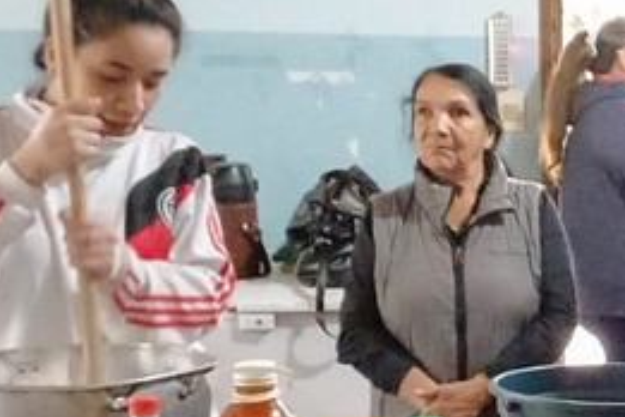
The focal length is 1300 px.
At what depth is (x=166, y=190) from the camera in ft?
5.78

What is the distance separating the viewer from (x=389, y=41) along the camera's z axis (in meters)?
3.58

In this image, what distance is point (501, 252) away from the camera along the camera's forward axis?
2.15m

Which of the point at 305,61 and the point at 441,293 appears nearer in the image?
the point at 441,293

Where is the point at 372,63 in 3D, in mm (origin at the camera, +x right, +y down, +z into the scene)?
(165, -396, 3584)

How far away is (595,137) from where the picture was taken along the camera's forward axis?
128 inches

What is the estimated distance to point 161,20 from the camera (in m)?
1.63

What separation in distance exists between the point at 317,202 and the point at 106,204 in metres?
1.54

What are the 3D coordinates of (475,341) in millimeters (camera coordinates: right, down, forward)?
(268, 219, 2133)

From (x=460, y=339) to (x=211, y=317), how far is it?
0.57m

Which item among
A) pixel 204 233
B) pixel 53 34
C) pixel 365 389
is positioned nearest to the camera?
pixel 53 34

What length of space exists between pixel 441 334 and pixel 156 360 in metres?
0.82

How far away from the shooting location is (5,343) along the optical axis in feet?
5.60

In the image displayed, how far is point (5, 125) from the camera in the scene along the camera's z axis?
1.71 meters

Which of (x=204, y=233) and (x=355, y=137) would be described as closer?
(x=204, y=233)

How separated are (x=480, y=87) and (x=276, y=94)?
1.41 m

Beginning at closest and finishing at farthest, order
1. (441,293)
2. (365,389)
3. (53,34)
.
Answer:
(53,34), (441,293), (365,389)

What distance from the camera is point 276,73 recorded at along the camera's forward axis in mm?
3577

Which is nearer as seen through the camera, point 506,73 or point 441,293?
point 441,293

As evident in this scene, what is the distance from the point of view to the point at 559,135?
3.41 metres

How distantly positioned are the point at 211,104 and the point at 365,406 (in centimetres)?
100

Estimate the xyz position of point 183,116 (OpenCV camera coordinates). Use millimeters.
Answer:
(-346, -248, 3585)

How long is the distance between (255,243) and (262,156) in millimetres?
357
